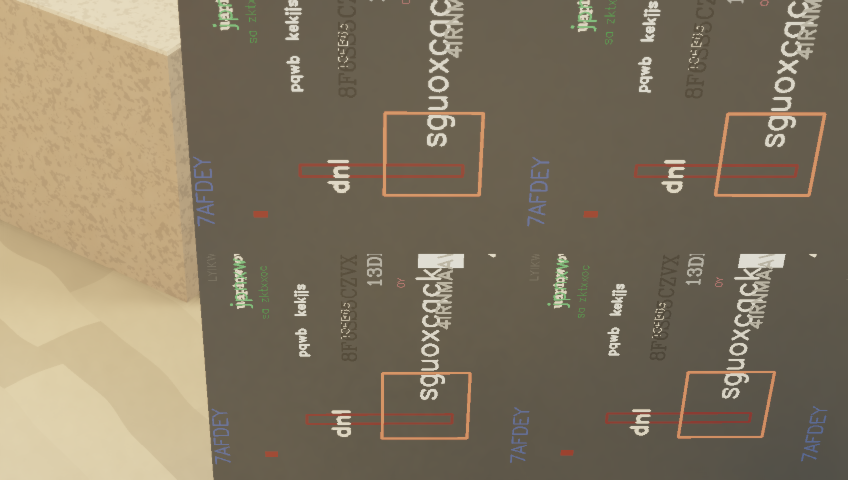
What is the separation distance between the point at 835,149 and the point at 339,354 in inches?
4.13

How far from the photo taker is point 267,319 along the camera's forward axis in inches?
13.05

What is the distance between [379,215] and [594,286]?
46 mm

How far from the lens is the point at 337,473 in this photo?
1.173 ft

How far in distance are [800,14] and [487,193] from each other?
2.59 inches

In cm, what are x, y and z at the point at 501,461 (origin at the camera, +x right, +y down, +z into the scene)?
(1.7, 4.7, 35.7)

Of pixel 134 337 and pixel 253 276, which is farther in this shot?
pixel 134 337

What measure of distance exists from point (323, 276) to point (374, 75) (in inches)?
1.83

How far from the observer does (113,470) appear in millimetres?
452

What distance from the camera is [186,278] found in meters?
0.503

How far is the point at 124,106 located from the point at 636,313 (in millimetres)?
200

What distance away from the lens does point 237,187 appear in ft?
1.024

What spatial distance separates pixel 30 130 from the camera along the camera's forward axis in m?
0.507

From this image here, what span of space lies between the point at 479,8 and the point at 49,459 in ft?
0.726

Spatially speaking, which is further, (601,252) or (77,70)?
(77,70)

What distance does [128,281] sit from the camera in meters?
0.517

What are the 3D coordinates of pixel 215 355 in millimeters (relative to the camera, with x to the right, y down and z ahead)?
(-42, 23, 337)

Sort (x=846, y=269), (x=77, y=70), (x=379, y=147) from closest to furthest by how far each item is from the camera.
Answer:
(x=379, y=147) < (x=846, y=269) < (x=77, y=70)

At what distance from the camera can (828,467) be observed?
361mm

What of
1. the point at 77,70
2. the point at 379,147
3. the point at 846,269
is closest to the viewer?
the point at 379,147

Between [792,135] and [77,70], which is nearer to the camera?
[792,135]

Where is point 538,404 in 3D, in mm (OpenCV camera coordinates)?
(24, 34, 347)

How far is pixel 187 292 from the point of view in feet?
1.661
